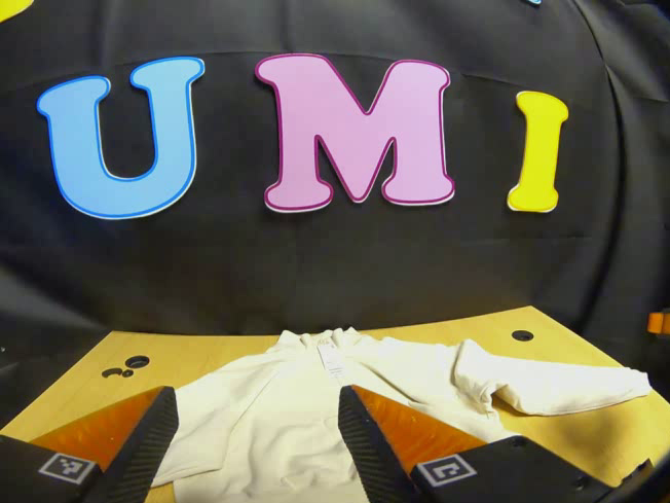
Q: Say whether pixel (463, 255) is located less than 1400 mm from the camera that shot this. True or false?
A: true
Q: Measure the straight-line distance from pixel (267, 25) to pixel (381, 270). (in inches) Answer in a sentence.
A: Measured point to point, pixel (267, 25) and pixel (381, 270) are 21.9 in apart.
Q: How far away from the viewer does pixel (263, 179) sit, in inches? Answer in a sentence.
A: In camera coordinates, pixel (263, 179) has a depth of 20.8 in.
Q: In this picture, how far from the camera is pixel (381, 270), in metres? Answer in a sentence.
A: The z-distance from the camera to pixel (381, 270) is 0.645 m.
